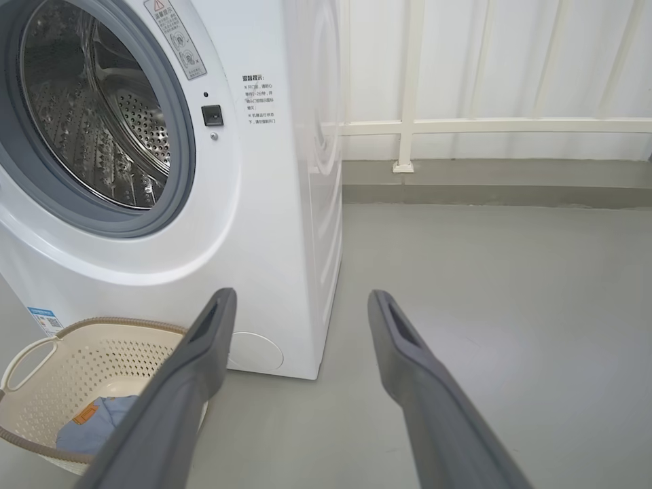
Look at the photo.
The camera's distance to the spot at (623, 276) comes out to 78 centimetres.
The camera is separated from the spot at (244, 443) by 50 centimetres.
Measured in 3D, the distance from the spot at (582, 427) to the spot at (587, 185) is 78 centimetres.
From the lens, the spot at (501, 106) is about 109 centimetres away.
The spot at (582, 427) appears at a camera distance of 51 centimetres.
